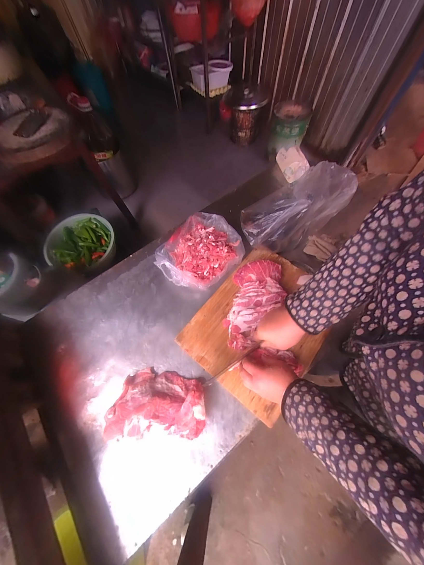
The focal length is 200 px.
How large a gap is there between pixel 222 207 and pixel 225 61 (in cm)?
149.0

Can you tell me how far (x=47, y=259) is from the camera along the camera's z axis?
3.398 ft

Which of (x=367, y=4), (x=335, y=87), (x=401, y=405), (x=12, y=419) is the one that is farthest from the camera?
(x=335, y=87)

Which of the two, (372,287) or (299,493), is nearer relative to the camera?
(372,287)

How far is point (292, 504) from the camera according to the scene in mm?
866

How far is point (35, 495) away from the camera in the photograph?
14.76 inches

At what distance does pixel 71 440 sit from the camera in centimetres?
47.3

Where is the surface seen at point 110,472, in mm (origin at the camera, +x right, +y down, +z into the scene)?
(-221, 415, 429)

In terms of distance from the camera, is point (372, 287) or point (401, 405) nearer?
point (401, 405)

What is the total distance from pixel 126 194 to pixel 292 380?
1771mm

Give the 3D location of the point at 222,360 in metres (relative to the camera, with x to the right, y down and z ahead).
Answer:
(0.027, 0.197, 0.498)

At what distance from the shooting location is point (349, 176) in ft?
1.719

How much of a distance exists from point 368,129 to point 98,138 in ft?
5.823

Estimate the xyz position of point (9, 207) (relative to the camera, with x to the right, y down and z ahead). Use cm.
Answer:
(-117.3, -43.7, 114.1)

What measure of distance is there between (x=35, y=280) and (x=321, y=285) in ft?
2.944

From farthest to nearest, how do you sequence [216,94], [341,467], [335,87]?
1. [216,94]
2. [335,87]
3. [341,467]

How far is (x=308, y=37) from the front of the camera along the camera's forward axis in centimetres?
132.2

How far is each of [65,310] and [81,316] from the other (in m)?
0.059

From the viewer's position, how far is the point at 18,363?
529 mm

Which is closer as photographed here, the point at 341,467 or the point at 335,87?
the point at 341,467

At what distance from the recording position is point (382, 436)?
264 millimetres

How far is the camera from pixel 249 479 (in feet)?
3.043

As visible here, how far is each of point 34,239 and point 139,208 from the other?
714 millimetres
